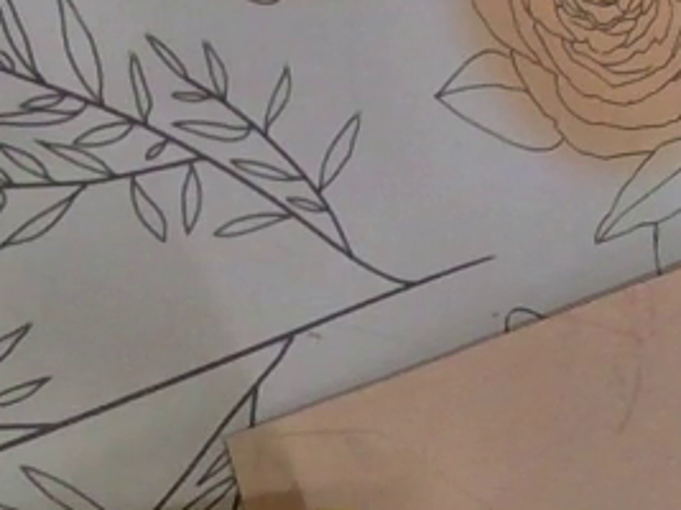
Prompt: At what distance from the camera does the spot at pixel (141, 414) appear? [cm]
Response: 9.2

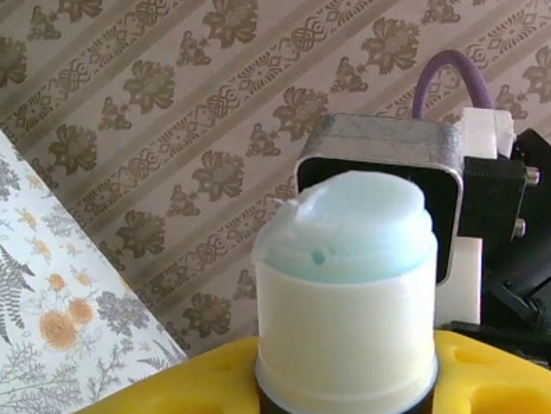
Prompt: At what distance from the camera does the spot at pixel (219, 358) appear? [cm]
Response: 8.6

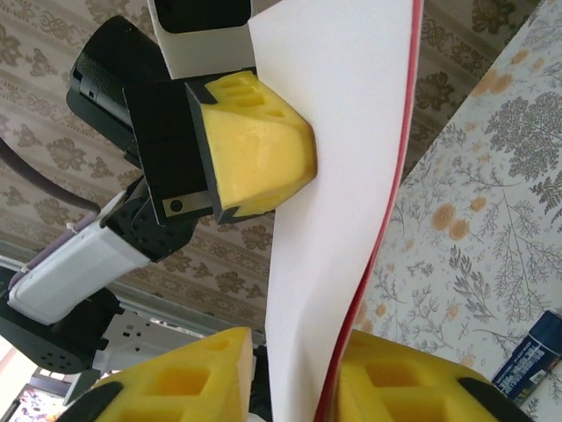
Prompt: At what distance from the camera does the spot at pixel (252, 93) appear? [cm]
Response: 11.7

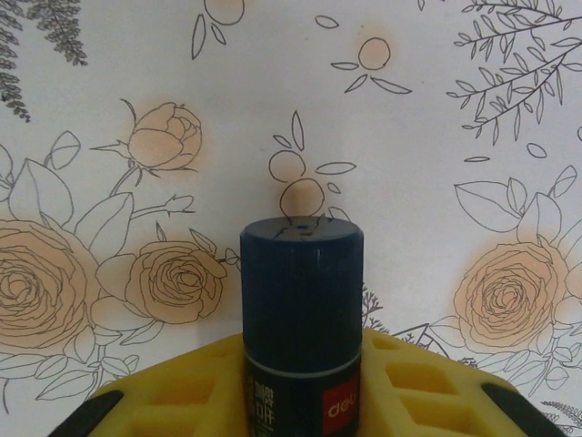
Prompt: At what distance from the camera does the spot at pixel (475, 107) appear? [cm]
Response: 9.9

